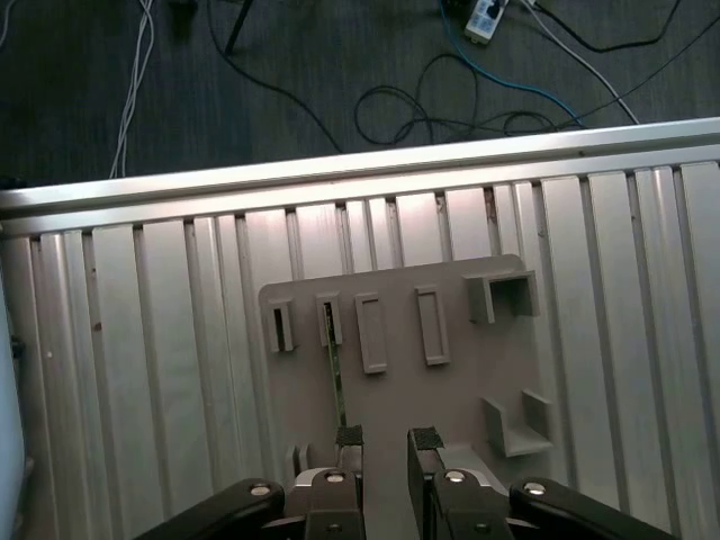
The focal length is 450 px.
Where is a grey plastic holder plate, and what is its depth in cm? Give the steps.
Location: (421, 366)
Endpoints: (274, 420), (539, 386)
Size in pixels = sqrt((539 - 274)^2 + (420 - 386)^2) = 267 px
True size ≈ 20.8 cm
Distance = focal length * true size / size in pixels = 450 * 20.8 / 267 = 35.1 cm
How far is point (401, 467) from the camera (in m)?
0.34
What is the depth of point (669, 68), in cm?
124.9
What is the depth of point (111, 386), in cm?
34.1
